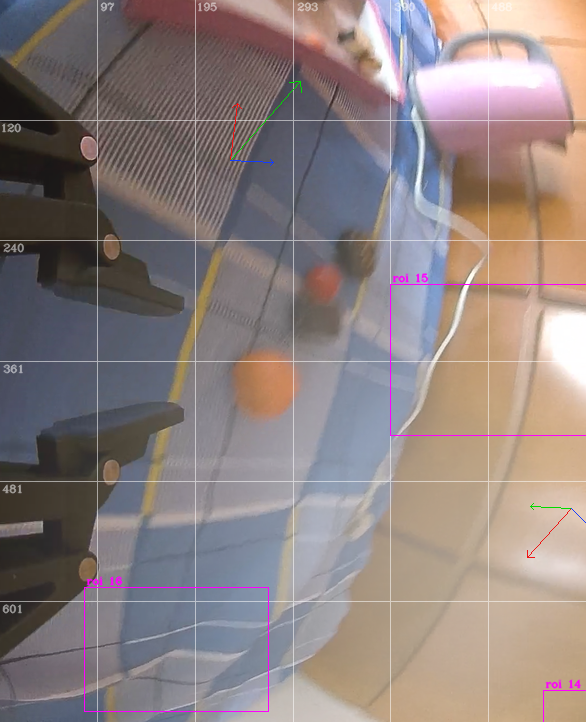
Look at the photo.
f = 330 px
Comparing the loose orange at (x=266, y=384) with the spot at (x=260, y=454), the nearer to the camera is the loose orange at (x=266, y=384).
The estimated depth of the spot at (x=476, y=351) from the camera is 427 mm.
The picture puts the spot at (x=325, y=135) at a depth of 222 mm.
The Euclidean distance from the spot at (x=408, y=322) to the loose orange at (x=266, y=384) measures 254 mm.
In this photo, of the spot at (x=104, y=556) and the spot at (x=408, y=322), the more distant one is the spot at (x=408, y=322).
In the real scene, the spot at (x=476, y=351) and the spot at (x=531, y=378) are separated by 93 mm, point to point.
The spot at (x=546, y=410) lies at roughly 345 mm from the camera.
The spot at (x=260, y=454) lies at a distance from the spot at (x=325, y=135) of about 255 mm.
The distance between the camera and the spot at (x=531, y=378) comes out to 370 mm.
